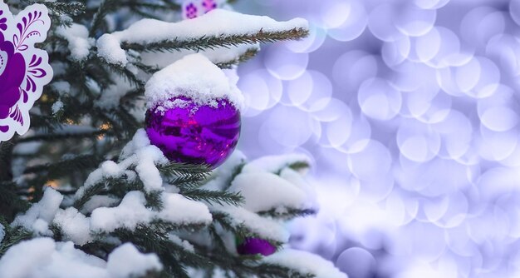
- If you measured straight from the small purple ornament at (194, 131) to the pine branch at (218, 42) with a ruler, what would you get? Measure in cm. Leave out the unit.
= 7.9
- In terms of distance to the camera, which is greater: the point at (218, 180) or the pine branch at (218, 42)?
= point at (218, 180)
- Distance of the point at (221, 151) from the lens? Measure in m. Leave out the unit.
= 0.666
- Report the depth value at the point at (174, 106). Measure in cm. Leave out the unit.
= 64.7
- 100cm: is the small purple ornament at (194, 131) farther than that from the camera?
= no
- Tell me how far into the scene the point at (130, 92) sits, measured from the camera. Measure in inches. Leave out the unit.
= 29.8
